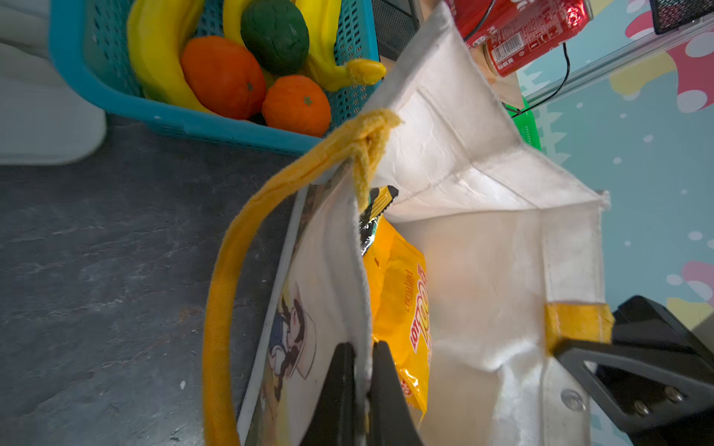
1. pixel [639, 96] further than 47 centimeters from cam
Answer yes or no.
Yes.
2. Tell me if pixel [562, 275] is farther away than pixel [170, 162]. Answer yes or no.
No.
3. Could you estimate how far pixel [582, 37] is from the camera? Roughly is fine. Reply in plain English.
From where the picture was taken, pixel [582, 37] is about 57 centimeters away.
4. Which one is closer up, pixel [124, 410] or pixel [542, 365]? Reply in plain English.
Out of pixel [124, 410] and pixel [542, 365], closest to the camera is pixel [542, 365].
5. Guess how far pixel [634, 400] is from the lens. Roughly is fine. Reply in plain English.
The distance between the camera and pixel [634, 400] comes out to 17 centimeters.
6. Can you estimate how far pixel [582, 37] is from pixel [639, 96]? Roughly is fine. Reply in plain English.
The actual distance between pixel [639, 96] and pixel [582, 37] is close to 20 centimeters.
